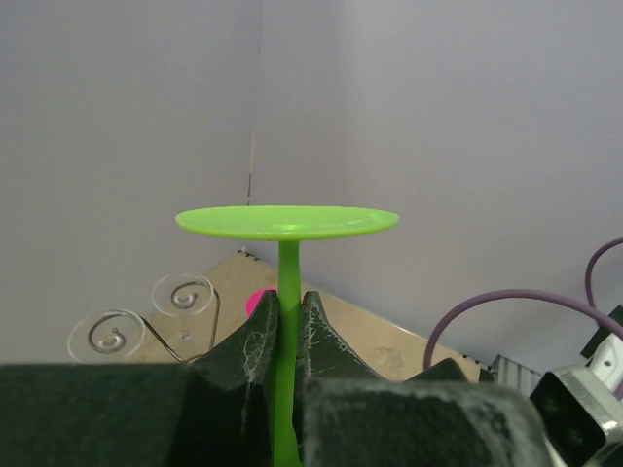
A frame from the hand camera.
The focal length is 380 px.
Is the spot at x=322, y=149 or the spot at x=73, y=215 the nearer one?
the spot at x=73, y=215

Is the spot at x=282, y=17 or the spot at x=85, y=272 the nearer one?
the spot at x=85, y=272

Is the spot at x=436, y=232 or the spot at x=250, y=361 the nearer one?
the spot at x=250, y=361

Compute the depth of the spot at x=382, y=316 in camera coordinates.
1.015 m

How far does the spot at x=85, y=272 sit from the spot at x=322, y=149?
0.546 m

